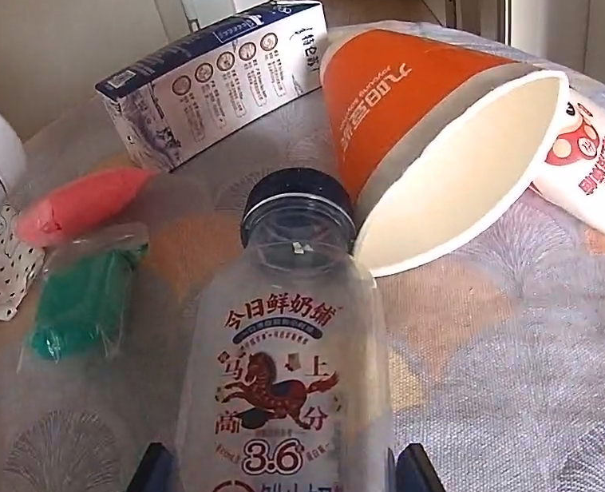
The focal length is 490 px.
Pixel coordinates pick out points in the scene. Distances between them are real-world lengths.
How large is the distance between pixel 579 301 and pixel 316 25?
0.732 ft

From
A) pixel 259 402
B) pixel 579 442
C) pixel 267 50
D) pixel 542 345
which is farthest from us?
pixel 267 50

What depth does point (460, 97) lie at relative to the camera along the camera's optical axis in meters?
0.16

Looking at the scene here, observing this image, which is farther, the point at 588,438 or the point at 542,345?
the point at 542,345

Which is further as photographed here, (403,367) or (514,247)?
(514,247)

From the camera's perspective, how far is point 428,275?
0.19 metres

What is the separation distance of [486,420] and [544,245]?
0.08 m

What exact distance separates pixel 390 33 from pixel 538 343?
0.16 m

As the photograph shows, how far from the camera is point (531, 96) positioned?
0.16 metres

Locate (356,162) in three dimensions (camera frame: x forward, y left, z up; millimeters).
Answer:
(195, -21, 34)

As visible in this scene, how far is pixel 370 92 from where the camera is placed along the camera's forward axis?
0.662ft

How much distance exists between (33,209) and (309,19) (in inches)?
7.62

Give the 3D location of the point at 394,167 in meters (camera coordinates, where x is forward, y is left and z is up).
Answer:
(0.168, -0.032, 0.028)

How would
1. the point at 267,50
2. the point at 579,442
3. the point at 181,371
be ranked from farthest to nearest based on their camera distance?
the point at 267,50, the point at 181,371, the point at 579,442

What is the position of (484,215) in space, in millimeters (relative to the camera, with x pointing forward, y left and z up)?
(183, -70, 14)

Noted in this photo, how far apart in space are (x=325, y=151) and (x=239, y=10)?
229.9cm

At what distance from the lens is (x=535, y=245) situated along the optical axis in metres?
0.19

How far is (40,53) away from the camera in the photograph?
67.8 cm

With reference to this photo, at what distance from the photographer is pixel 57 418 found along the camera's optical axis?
173 mm

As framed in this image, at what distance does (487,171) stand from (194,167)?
6.41 inches

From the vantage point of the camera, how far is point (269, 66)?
289 millimetres

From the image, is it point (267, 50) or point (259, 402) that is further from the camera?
point (267, 50)

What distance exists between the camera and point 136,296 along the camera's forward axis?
0.21 metres
